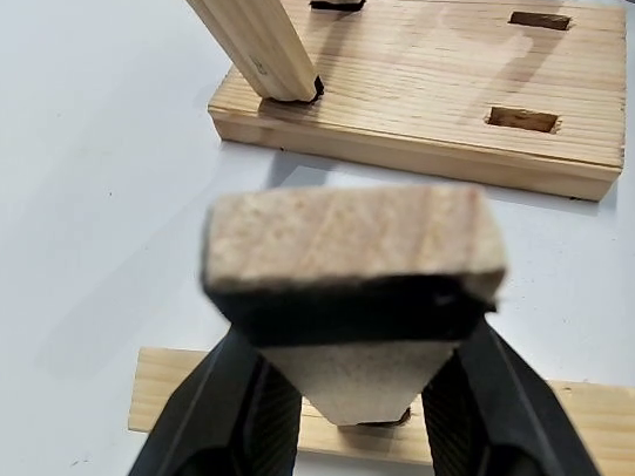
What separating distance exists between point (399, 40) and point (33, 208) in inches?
10.17

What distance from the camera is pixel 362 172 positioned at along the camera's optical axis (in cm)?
21.5

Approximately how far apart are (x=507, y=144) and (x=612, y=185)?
0.062 m

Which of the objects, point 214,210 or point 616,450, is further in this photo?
point 616,450

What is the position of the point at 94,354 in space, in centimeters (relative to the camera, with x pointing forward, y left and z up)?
(18.9, 11.3, -6.0)

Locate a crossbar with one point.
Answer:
[355, 240]

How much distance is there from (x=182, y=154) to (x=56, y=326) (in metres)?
0.123

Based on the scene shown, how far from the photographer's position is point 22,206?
0.820 ft

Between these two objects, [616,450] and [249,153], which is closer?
[616,450]

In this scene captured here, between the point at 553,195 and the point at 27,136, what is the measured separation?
1.166ft

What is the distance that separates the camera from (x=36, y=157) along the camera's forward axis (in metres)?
0.271

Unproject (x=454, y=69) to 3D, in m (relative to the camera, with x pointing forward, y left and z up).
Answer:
(0.215, -0.083, 0.101)

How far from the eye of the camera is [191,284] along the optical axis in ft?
0.650

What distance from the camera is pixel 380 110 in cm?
21.0

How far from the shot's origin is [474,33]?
227mm

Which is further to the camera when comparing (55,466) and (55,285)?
(55,285)

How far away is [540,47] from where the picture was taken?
0.211m

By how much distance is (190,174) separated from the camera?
238 mm
